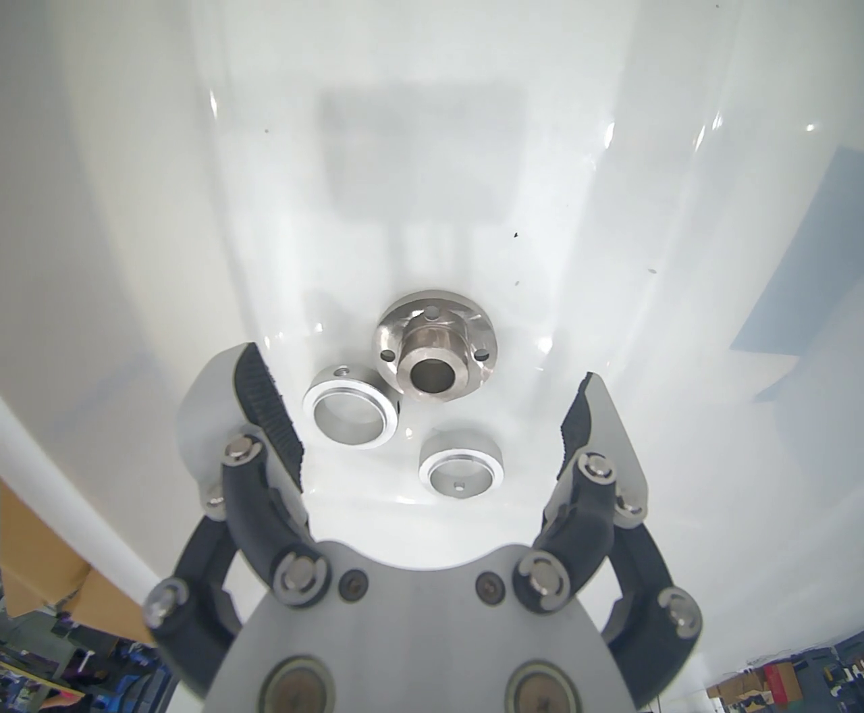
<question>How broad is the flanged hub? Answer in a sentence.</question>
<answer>For the flanged hub, the width is 5.4 centimetres.</answer>
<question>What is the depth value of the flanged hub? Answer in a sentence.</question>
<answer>The distance from the camera to the flanged hub is 12.5 centimetres.</answer>
